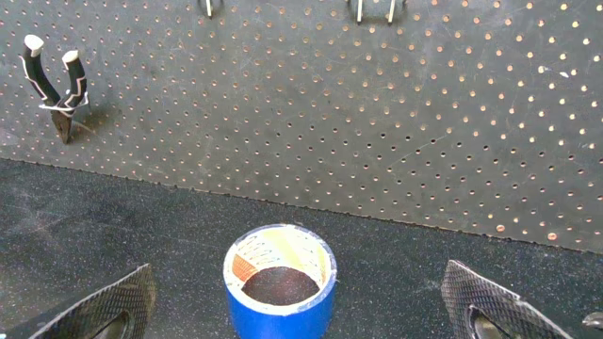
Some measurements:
- Do you need to move left to be aligned with the tape roll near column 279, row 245?
- yes
- How far must you still advance to be level with the tape roll?
- roughly 15 cm
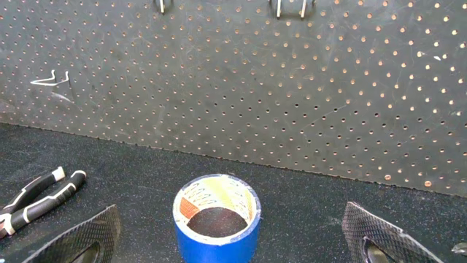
- Do you need to move left to be aligned with the tape roll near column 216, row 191?
- yes
- How far must you still advance to be level with the tape roll?
- roughly 15 cm
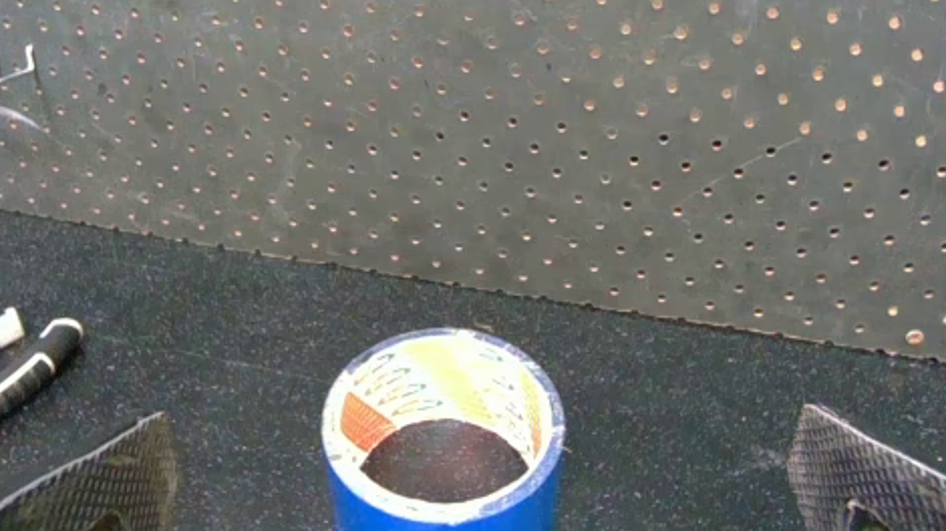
- Do you need to move left to be aligned with the tape roll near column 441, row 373?
- yes
- How far must you still advance to be level with the tape roll?
- roughly 15 cm
